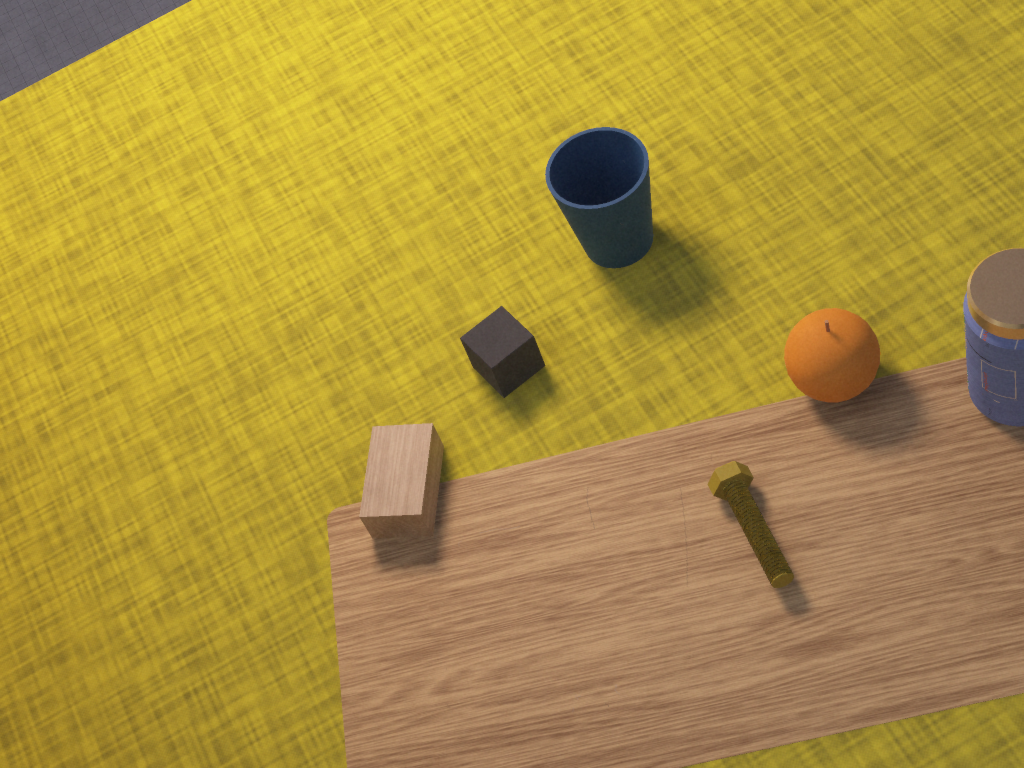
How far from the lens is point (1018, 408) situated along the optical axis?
1.16m

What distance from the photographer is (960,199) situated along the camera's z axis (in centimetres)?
129.5

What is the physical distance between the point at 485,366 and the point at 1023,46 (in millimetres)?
467

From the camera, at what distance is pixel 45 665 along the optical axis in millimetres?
1259

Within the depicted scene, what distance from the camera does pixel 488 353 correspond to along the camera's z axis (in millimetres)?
1270

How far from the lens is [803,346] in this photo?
119.5 centimetres

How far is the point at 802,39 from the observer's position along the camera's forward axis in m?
1.41

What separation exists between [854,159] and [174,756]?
63.3 cm

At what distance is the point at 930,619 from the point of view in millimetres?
1128

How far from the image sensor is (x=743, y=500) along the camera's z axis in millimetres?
1180

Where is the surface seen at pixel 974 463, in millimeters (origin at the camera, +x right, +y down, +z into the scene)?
(295, 51, 1179)

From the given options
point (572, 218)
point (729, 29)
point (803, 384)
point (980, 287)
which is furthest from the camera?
point (729, 29)

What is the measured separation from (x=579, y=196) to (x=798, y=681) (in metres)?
0.40

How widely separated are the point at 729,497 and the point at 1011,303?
0.711 feet

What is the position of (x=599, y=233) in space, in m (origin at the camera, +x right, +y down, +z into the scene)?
(0.061, -0.105, 1.290)

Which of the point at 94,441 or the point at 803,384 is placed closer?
the point at 803,384

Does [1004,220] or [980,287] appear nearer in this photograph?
[980,287]
